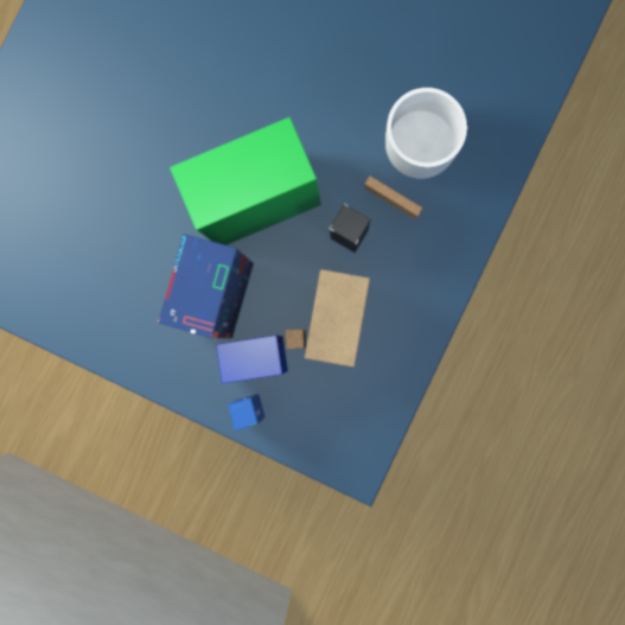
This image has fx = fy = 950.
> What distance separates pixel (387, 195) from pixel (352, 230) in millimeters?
97
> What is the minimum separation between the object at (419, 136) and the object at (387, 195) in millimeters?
28
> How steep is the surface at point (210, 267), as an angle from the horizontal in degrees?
0
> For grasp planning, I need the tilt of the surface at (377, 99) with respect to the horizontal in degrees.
0
